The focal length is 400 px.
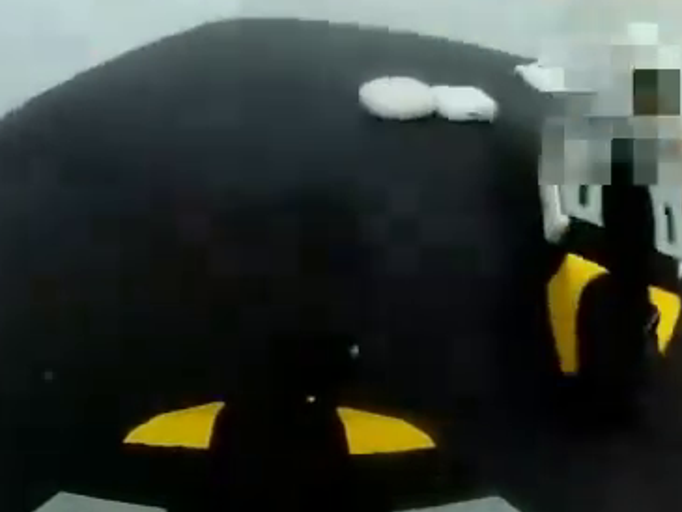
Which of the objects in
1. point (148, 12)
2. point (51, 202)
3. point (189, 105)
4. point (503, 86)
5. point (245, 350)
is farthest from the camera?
point (148, 12)

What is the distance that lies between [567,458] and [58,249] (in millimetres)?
252

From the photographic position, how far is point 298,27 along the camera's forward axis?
569 millimetres

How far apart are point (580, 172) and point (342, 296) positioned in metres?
0.14

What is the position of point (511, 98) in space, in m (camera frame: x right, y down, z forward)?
(0.187, -0.162, 0.373)

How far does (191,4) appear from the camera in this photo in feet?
1.82

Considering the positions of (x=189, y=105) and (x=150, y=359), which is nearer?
(x=150, y=359)

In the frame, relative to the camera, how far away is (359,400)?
13.3cm

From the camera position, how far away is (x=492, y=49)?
1.820 feet

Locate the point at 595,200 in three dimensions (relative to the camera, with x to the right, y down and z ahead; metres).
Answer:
(0.127, -0.024, 0.165)

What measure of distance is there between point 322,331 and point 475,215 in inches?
4.59

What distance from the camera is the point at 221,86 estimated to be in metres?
0.34

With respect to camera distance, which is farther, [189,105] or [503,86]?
[503,86]

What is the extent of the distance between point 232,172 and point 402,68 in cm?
28.0

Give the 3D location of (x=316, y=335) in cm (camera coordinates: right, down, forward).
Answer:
(-0.9, 3.1, 15.1)

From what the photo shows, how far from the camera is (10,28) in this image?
279 millimetres

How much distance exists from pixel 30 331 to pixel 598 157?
0.953 ft

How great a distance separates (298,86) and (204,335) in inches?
10.80

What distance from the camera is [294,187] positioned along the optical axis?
0.22m

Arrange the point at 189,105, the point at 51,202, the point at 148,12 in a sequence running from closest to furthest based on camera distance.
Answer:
the point at 51,202 → the point at 189,105 → the point at 148,12

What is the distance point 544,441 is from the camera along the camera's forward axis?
0.12 metres

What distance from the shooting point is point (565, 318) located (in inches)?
5.62

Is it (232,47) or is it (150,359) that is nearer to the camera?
(150,359)
